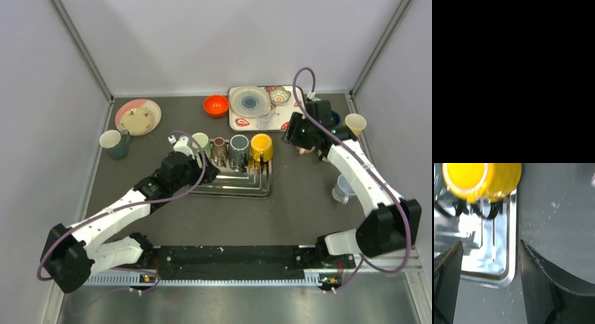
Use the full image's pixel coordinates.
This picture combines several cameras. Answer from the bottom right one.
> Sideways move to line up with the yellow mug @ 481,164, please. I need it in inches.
0.5 to the left
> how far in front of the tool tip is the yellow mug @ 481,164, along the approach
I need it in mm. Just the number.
124
